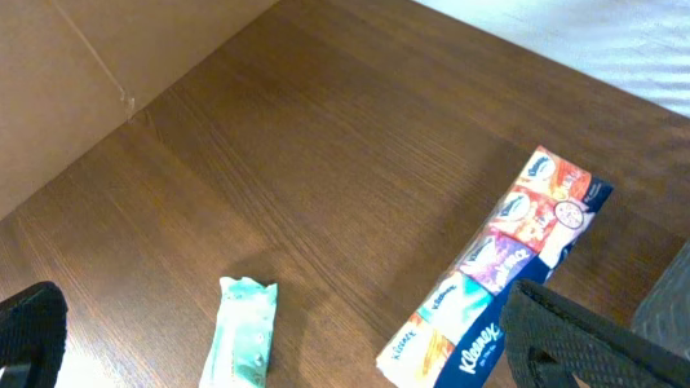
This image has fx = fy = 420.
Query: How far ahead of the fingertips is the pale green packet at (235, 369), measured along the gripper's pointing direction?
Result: Approximately 176 mm
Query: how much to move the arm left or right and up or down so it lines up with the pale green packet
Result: 56 mm left, then 256 mm down
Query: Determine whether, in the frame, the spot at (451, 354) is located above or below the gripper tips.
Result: Below
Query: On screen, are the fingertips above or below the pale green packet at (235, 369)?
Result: Above
